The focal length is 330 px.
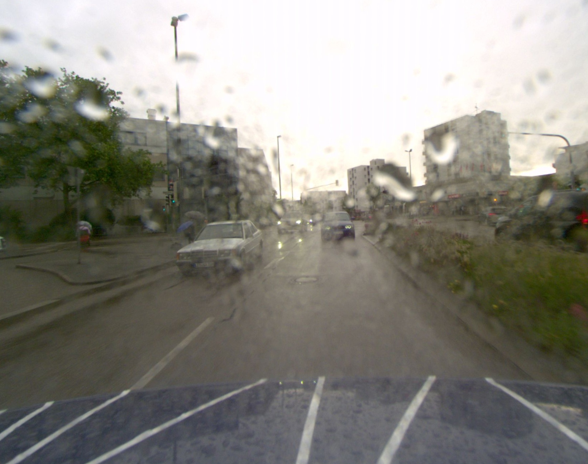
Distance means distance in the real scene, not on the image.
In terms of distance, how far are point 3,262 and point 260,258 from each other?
34.5ft

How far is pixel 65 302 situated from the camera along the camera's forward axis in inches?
295

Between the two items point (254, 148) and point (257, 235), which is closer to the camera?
point (257, 235)

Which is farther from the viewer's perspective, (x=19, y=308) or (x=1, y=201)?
(x=1, y=201)

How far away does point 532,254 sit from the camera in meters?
5.66

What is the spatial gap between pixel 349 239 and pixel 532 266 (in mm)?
11992

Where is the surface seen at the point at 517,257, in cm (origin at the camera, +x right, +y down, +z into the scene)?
(432, 49, 593)

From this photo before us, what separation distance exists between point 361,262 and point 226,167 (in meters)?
42.7

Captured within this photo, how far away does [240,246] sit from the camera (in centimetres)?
924

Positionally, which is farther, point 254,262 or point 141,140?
point 141,140

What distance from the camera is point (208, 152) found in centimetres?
5632

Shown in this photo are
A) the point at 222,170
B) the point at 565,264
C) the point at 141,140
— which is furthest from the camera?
the point at 222,170

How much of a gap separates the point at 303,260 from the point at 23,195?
42244 mm

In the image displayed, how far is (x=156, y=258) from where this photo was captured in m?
13.9

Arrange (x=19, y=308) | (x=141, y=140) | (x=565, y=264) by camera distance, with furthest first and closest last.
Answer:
(x=141, y=140) > (x=19, y=308) > (x=565, y=264)

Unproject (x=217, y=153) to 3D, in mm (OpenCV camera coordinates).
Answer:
(-11026, -11715, 48979)

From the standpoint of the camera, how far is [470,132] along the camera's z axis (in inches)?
2858

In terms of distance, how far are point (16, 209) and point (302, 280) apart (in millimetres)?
44275

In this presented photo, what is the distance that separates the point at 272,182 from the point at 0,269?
54913 millimetres

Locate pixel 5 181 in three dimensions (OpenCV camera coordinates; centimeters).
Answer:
(-2559, -464, 3162)

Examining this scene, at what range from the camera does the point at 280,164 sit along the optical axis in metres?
44.9

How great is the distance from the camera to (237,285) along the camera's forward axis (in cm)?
781

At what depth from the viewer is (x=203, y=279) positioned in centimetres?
864
